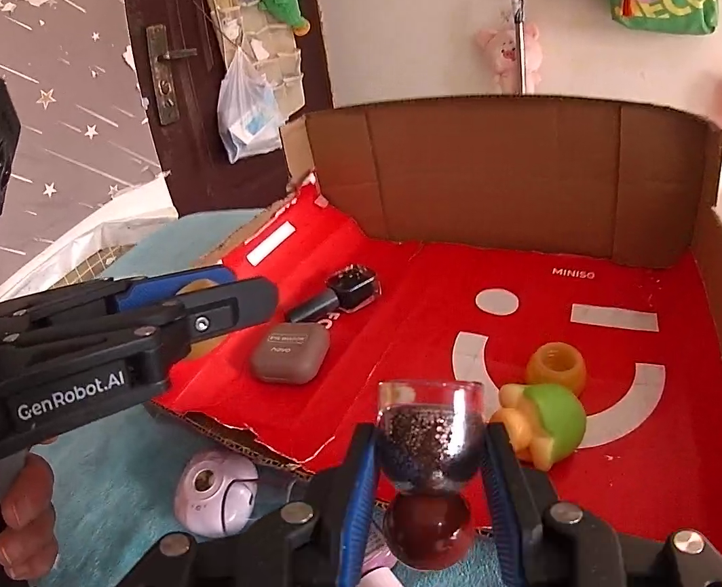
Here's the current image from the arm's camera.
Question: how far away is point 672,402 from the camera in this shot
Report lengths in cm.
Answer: 18.1

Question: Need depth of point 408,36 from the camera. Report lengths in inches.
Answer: 47.6

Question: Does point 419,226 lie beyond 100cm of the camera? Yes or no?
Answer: no

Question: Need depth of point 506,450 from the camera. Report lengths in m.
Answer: 0.094

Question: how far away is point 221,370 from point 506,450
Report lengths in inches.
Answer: 9.2

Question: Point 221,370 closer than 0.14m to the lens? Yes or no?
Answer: no

